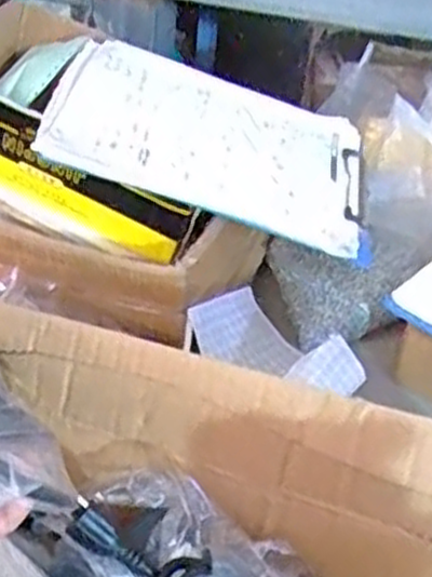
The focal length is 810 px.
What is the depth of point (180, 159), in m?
0.790
